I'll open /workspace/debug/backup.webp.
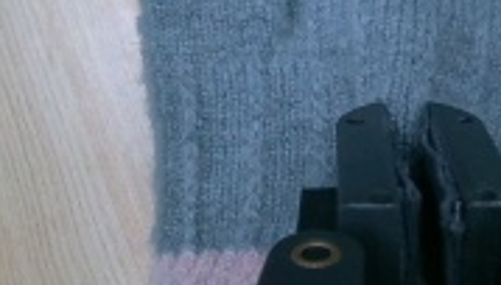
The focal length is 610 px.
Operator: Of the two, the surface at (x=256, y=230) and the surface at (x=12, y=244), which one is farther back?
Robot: The surface at (x=12, y=244).
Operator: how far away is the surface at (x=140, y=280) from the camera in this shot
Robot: 182 mm.
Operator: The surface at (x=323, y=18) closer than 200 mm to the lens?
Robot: Yes.
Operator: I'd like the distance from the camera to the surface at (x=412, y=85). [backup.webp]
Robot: 119 mm.
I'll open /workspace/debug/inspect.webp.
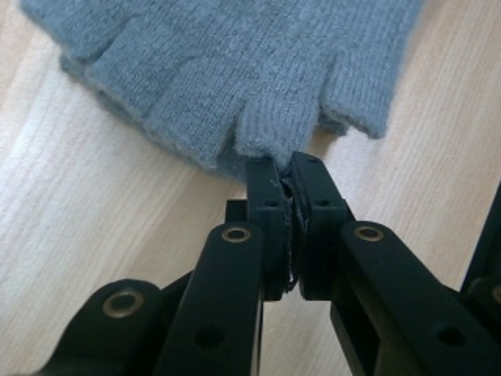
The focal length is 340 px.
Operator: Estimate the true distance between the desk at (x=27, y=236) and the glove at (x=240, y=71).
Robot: 102 mm.
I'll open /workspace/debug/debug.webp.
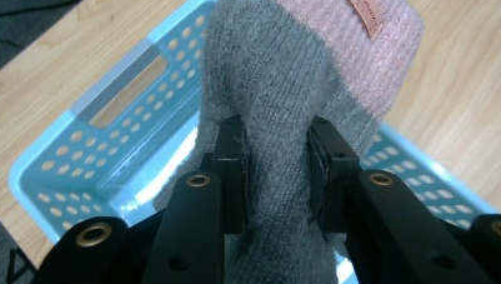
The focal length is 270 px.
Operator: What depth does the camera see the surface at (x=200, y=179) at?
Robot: 77 mm.
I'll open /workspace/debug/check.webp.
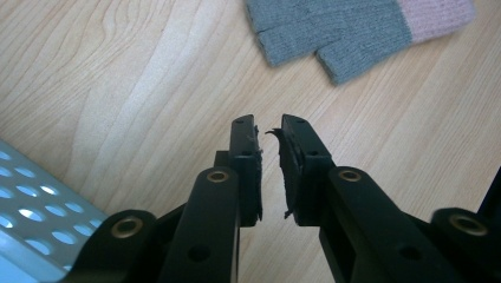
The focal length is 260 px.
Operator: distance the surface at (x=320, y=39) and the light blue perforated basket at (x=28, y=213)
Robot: 185 mm.
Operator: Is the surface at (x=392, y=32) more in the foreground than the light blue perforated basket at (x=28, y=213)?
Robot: No.
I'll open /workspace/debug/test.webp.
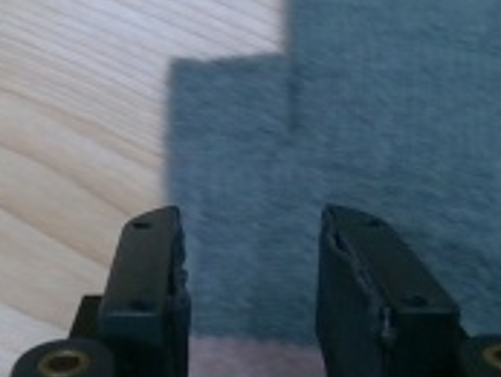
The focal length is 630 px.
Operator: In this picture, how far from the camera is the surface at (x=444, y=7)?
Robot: 158 mm.
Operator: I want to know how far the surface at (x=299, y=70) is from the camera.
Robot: 154 mm.
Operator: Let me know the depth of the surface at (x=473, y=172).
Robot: 148 mm.
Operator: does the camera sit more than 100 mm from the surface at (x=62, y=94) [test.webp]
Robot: Yes.
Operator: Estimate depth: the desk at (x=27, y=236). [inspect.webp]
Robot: 131 mm.
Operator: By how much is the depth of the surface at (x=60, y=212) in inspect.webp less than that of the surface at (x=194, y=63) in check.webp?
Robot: 36 mm.
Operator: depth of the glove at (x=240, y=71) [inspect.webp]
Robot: 109 mm.
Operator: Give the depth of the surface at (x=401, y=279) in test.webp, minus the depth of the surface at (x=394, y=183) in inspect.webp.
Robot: -71 mm.
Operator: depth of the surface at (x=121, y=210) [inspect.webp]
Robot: 136 mm.
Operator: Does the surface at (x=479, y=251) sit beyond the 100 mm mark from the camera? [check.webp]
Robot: No.
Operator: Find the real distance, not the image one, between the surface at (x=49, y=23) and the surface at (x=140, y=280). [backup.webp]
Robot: 86 mm.
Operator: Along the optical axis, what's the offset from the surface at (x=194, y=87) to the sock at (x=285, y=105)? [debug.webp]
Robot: -197 mm.
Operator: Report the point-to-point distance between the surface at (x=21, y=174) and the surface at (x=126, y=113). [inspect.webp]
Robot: 47 mm.
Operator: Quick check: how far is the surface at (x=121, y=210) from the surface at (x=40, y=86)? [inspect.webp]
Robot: 60 mm.
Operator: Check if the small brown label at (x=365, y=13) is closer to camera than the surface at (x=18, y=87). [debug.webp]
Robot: Yes.
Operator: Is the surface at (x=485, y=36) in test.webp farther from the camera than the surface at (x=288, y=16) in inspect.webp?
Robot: Yes.
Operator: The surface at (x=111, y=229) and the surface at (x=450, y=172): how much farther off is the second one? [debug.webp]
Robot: 193 mm.
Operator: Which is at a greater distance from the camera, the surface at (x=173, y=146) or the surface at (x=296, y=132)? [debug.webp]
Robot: The surface at (x=173, y=146).
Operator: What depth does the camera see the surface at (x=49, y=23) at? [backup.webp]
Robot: 203 mm.
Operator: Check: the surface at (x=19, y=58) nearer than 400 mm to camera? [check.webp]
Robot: Yes.
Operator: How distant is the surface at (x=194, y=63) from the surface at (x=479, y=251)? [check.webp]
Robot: 162 mm.
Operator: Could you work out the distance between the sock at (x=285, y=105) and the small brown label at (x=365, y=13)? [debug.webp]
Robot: 63 mm.
